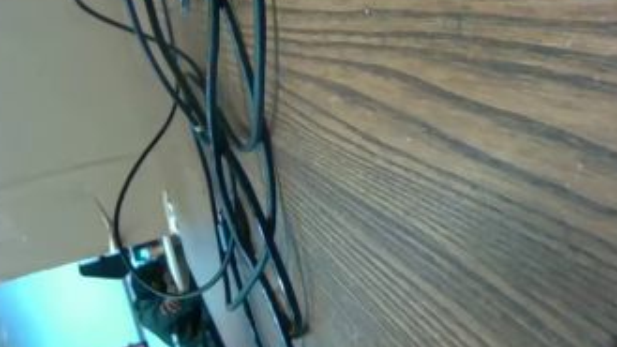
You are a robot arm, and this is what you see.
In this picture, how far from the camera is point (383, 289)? 182 millimetres
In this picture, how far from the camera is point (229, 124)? 324 millimetres
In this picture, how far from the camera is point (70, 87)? 971 millimetres
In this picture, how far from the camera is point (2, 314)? 3951 millimetres
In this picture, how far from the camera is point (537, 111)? 97 millimetres
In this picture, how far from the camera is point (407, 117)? 138 millimetres
